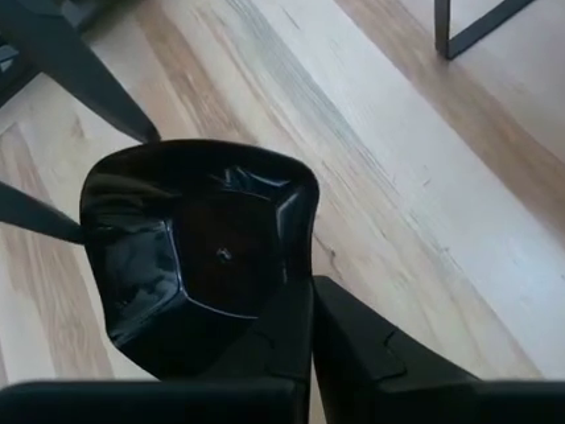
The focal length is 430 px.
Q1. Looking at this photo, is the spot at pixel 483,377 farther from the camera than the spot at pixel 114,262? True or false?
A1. True

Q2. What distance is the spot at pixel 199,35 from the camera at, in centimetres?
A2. 33.7 cm

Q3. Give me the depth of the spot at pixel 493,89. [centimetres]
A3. 24.3 cm

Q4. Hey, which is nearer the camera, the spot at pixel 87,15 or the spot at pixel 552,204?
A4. The spot at pixel 552,204

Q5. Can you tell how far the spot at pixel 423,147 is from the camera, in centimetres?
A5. 24.8 cm

